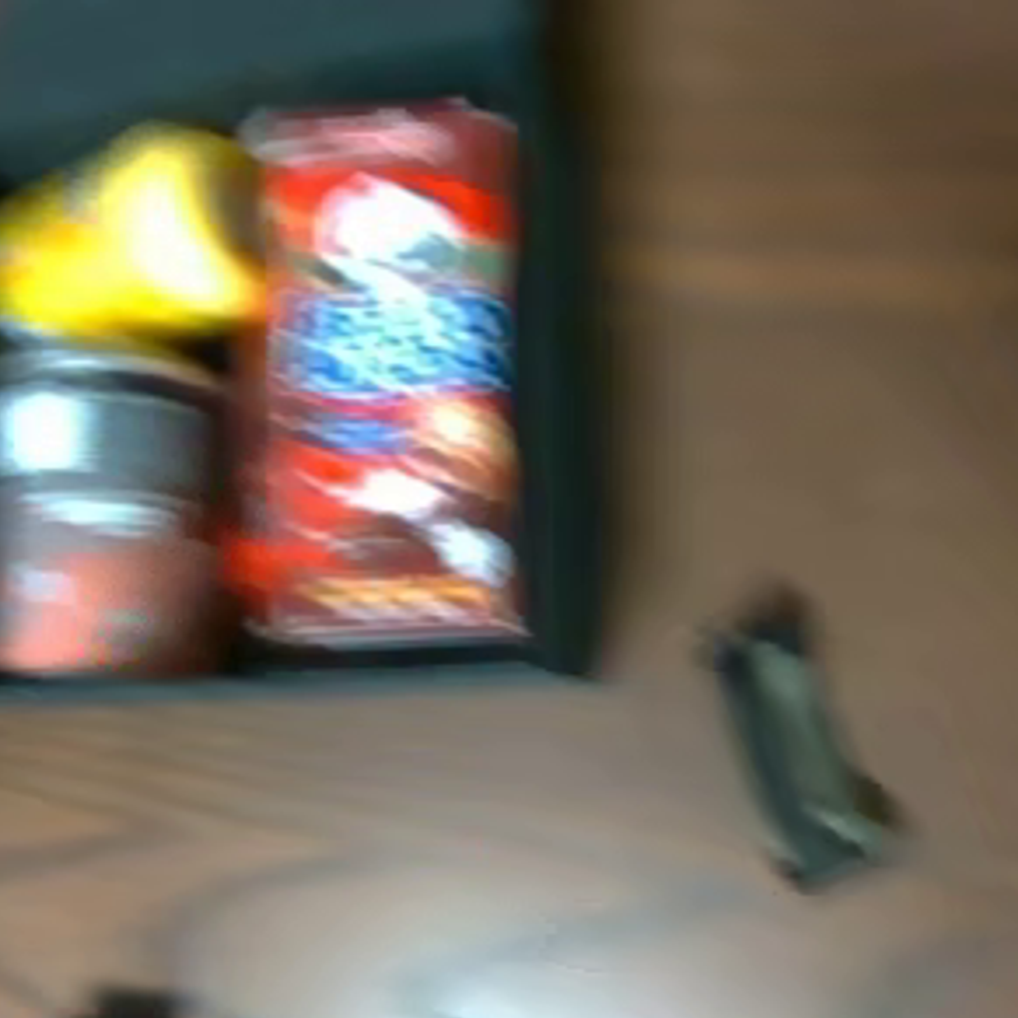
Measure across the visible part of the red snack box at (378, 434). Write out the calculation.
Physical size ≈ 14.0 cm
Opposite edges: (374, 111), (381, 642)
Size in pixels = sqrt((381 - 374)^2 + (642 - 111)^2) = 531 px
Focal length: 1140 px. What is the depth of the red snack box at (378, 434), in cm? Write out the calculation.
Depth = focal length * physical size / size in pixels = 1140 * 14.0 / 531 = 30.1 cm
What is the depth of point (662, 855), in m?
0.350
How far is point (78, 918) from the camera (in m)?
0.406
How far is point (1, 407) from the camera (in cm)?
36.6
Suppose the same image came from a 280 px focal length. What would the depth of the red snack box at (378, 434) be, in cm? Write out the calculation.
Depth = focal length * physical size / size in pixels = 280 * 14.0 / 531 = 7.4 cm
